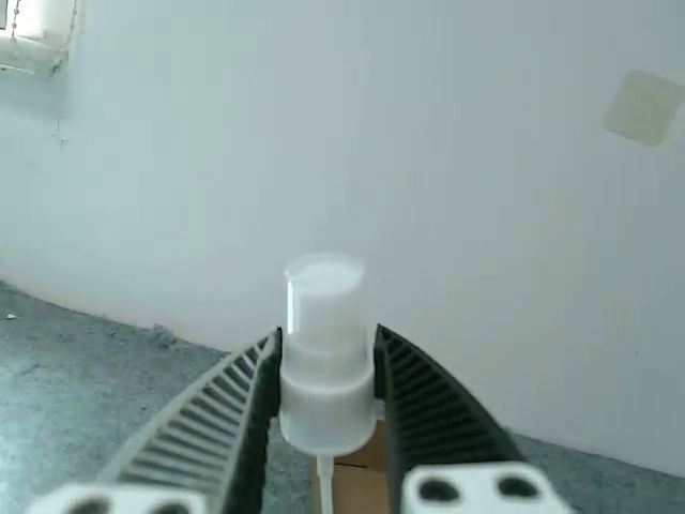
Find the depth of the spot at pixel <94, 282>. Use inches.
23.4 in
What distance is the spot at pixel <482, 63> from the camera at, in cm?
45.5 cm
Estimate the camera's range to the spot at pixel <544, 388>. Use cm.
56.3 cm
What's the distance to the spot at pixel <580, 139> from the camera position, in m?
0.466 m
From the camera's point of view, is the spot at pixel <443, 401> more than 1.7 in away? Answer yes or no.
yes
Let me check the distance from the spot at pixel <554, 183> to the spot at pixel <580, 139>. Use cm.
4.6 cm
